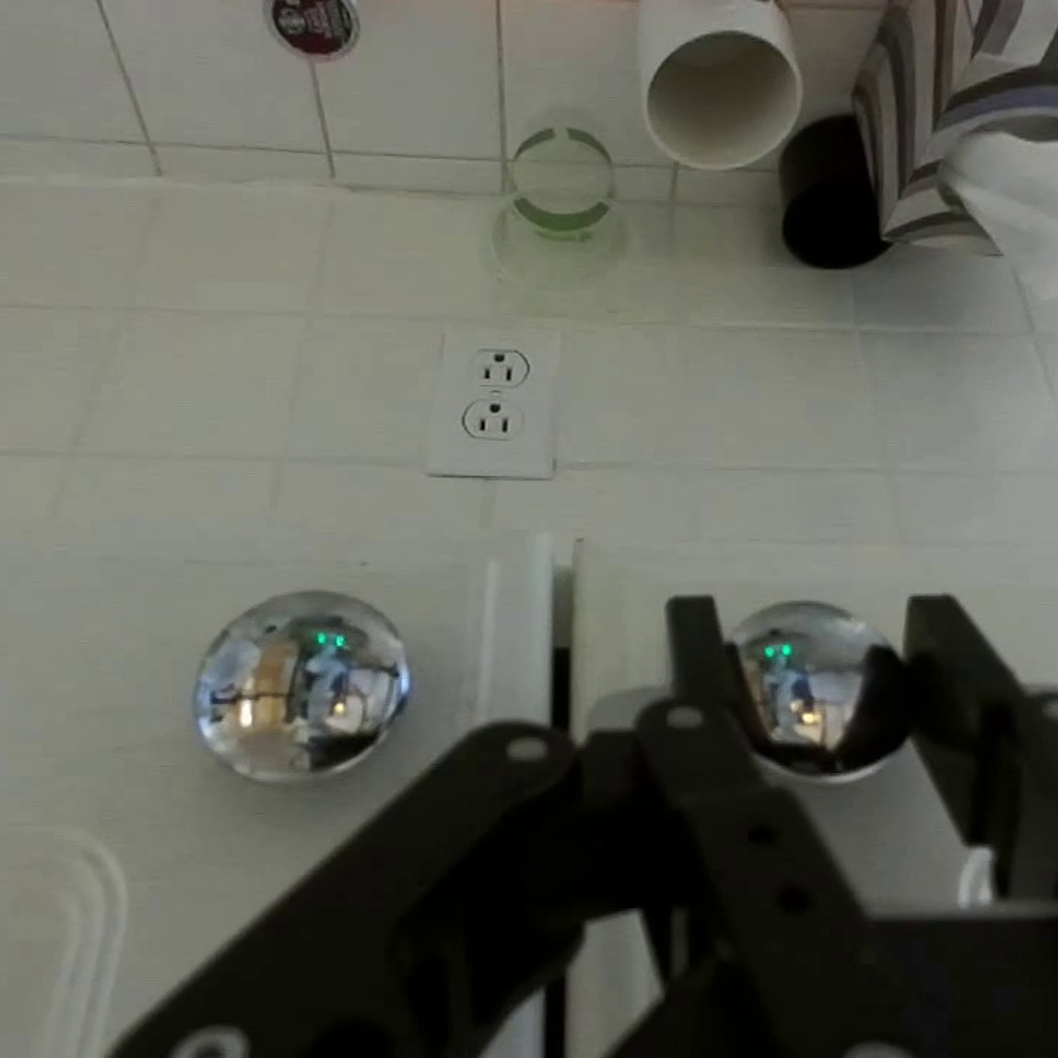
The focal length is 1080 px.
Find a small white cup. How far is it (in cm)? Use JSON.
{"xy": [719, 71], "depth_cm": 57.2}
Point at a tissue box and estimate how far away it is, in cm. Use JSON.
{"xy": [1026, 68], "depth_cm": 49.8}
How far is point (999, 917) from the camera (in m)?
0.10
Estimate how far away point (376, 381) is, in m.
0.62
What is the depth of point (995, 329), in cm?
66.7
